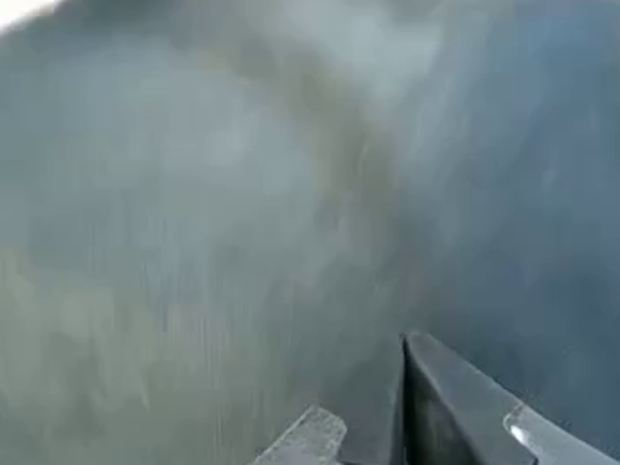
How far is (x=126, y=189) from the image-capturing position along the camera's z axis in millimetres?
205

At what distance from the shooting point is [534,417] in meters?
0.068

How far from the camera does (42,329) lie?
0.179 m

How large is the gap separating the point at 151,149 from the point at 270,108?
0.045m

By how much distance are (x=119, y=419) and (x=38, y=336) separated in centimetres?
4.0

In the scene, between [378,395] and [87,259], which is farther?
[87,259]

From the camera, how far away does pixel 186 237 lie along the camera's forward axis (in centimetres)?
19.1

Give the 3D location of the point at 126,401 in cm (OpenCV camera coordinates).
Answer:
(-5.1, 4.7, 16.3)

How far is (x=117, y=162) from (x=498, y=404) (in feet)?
0.571

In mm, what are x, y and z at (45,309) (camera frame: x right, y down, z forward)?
(-81, 24, 183)

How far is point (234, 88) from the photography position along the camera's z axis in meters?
0.224

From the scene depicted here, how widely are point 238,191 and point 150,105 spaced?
0.184 ft

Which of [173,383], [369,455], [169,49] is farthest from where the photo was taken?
[169,49]

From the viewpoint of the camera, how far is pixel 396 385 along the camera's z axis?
0.265 feet

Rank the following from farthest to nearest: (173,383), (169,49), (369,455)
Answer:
(169,49) > (173,383) > (369,455)

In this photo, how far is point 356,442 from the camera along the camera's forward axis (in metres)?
0.063

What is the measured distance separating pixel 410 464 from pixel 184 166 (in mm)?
144

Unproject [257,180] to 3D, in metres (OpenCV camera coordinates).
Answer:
(-0.017, -0.017, 0.200)

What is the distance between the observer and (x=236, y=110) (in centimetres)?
21.8

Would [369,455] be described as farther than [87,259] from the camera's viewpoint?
No

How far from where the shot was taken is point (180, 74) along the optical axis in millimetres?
232

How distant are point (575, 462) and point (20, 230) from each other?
7.55 inches
